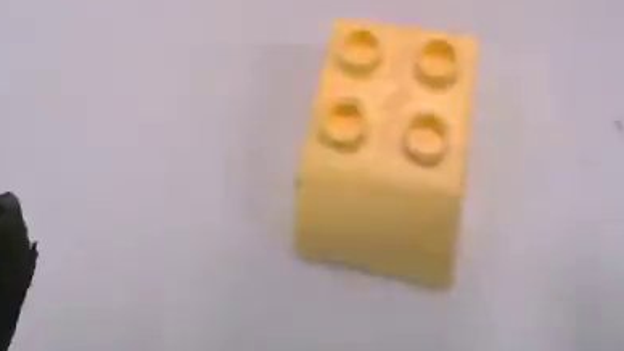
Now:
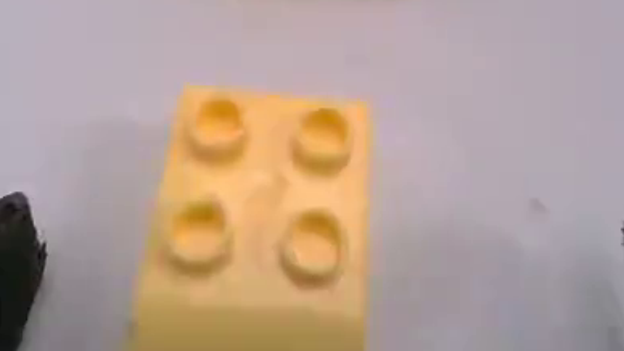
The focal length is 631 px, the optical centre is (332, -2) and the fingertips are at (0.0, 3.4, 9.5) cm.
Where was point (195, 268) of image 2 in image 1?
[342, 144]
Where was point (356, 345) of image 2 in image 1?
[454, 208]
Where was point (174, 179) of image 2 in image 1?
[327, 84]
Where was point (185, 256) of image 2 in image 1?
[336, 136]
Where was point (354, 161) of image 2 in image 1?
[462, 80]
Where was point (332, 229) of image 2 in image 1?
[442, 127]
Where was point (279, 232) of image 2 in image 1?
[403, 126]
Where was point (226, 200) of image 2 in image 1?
[365, 101]
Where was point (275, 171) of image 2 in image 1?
[401, 83]
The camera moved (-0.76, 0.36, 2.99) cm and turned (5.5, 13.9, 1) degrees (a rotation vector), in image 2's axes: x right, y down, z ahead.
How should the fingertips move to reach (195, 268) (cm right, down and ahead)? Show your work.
Same point in image 1: (342, 144)
Lens distortion: small
With the camera's turn undone = (342, 144) rotated by (-5.5, -13.9, -1) degrees = (188, 216)
Parallax in y = 216 − 268 = -52 px
Pixels from centre = 216 − (-2) = 218 px
Depth = (focal length × move down − pixels from centre × move ahead) / parallax = (631 × 0.36 − 218 × 2.99) / (-52) = (227.16 − 651.82) / (-52) = -424.66 / (-52) = 8.2 cm
Right of the camera = (x − centre x) × depth / focal length = (195 − 332) × 8.2 / 631 = -1.8 cm
Down from the camera = (y − centre y) × depth / focal length = (268 − (-2)) × 8.2 / 631 = 3.5 cm
From the fingertips = (right, down, depth) − fingertips = (-1.8, 3.5, 8.2) − (0.0, 3.4, 9.5) = (-1.8, 0.1, -1.3) cm
Would the fingertips close on that exact spot? yes
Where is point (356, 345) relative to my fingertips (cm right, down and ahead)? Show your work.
Same point in image 1: (454, 208)
Lens distortion: small
With the camera's turn undone = (454, 208) rotated by (-5.5, -13.9, -1) degrees = (305, 273)
Parallax in y = 273 − 345 = -72 px
Pixels from centre = 273 − (-2) = 275 px
Depth = (focal length × move down − pixels from centre × move ahead) / parallax = (631 × 0.36 − 275 × 2.99) / (-72) = (227.16 − 822.25) / (-72) = -595.09 / (-72) = 8.3 cm
Right of the camera = (x − centre x) × depth / focal length = (356 − 332) × 8.3 / 631 = 0.3 cm
Down from the camera = (y − centre y) × depth / focal length = (345 − (-2)) × 8.3 / 631 = 4.6 cm
From the fingertips = (right, down, depth) − fingertips = (0.3, 4.6, 8.3) − (0.0, 3.4, 9.5) = (0.3, 1.2, -1.2) cm
Would the fingertips close on that exact spot? yes
